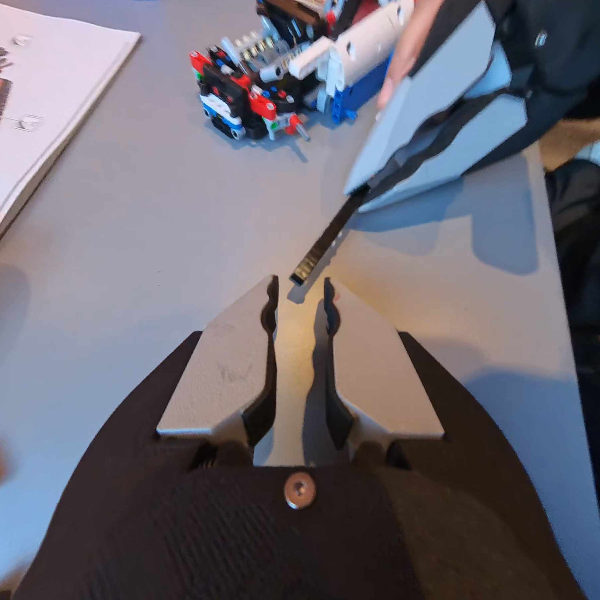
Prompt: Based on this photo, what's the distance between pixel (485, 483) and the grey table at (157, 226) (cm)? Tell me briefly.
Response: ~21cm

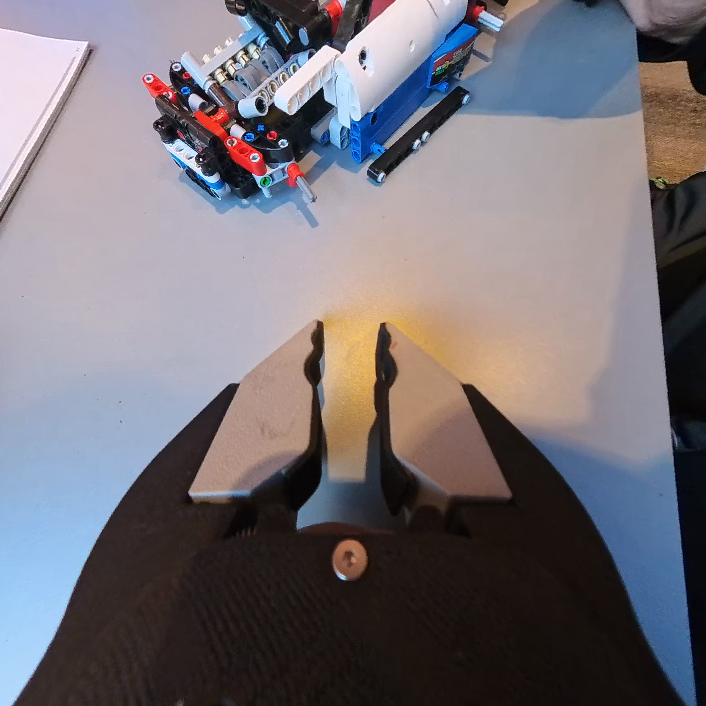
Prompt: Based on this photo, what's the distance between the half-built lego car model at (305, 95) and the grey table at (458, 248) (cm)? Tell me briefly.
Response: ~11cm

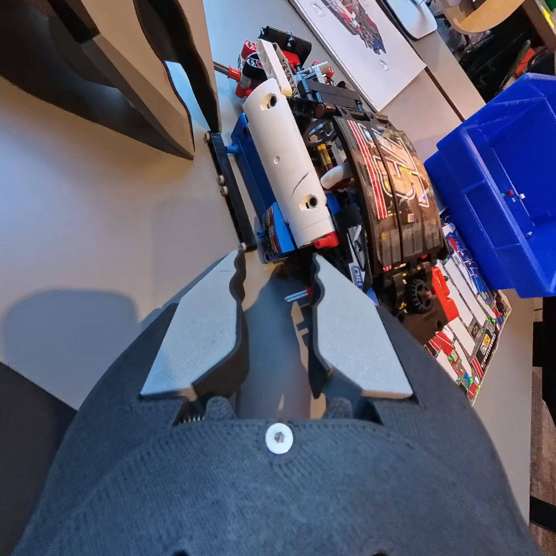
Prompt: Based on this photo, what's the distance between the grey axle at (296, 296) and the printed instruction sheet at (361, 39) (cm)? Tell me briefly.
Response: ~36cm

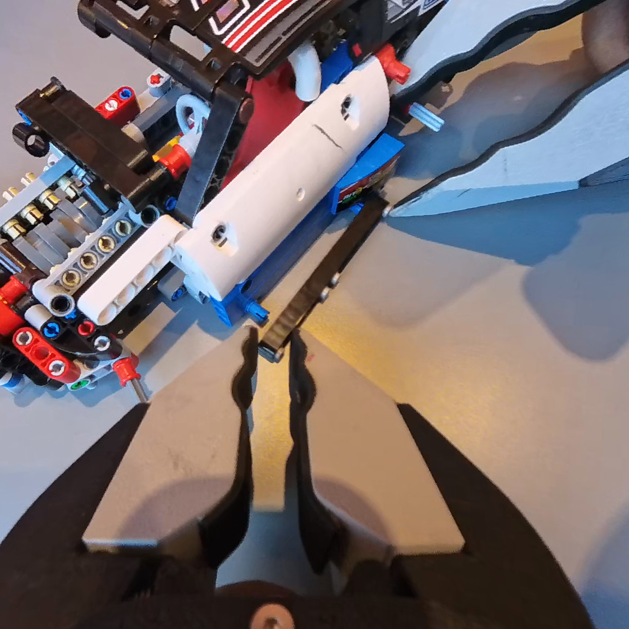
Prompt: Based on this photo, what's the distance between the long black plastic beam at (318, 280) and the long side panel at (294, 191) (cm)? Tell me briefly.
Response: ~4cm

